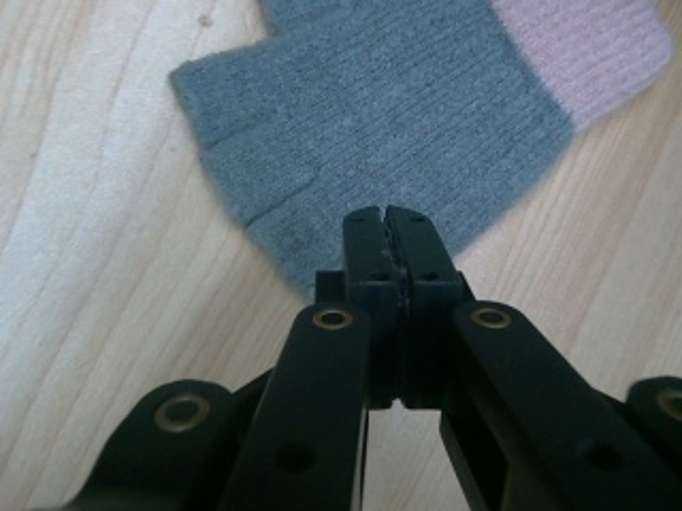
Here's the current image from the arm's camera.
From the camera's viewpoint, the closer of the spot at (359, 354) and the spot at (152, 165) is the spot at (359, 354).
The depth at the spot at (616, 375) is 14.9 cm.
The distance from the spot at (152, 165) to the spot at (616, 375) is 16.0 cm.
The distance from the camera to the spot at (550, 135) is 15.3 cm.
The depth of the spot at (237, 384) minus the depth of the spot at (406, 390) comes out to 4.3 cm.
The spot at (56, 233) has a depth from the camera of 12.7 cm.
